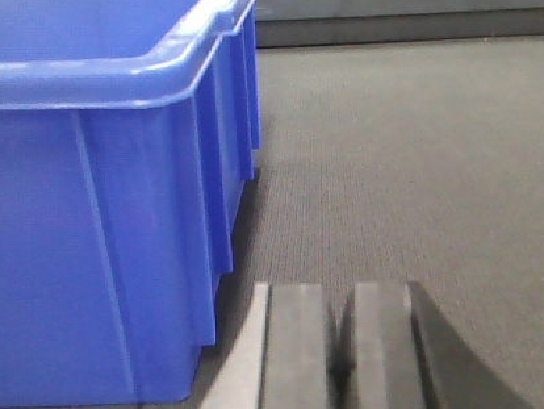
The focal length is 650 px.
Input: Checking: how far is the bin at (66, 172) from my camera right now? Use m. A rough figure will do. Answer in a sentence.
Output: The bin at (66, 172) sits about 0.27 metres away.
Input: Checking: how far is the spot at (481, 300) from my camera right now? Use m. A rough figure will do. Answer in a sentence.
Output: The spot at (481, 300) sits about 0.37 metres away.
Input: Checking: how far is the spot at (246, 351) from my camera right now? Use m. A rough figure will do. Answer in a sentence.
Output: The spot at (246, 351) sits about 0.10 metres away.
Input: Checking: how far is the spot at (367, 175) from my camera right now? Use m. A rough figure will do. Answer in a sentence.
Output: The spot at (367, 175) sits about 0.54 metres away.
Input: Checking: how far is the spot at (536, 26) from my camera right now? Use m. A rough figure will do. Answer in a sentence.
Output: The spot at (536, 26) sits about 0.96 metres away.
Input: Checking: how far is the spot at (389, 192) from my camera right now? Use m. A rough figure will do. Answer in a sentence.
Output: The spot at (389, 192) sits about 0.51 metres away.
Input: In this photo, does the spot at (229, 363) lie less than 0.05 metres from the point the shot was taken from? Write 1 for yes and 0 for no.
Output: 0
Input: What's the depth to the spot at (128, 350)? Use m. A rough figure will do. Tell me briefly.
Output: Roughly 0.31 metres from the viewpoint.
